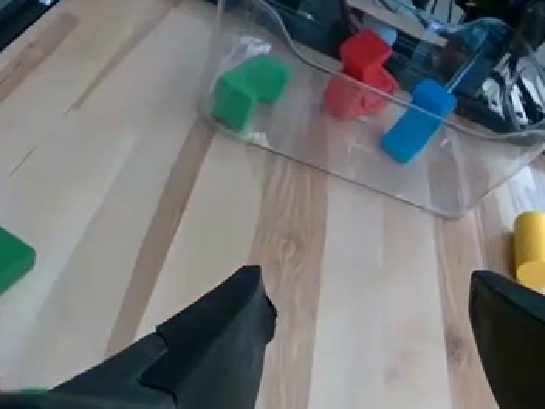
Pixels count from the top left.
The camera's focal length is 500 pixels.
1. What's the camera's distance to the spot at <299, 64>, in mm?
about 305 mm
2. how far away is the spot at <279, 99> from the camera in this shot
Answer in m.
about 0.328 m
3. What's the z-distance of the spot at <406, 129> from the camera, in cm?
about 32.9 cm
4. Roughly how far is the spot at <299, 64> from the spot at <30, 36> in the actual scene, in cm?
about 18.9 cm
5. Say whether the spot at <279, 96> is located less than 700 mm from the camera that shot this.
yes
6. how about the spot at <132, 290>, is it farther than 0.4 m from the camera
no
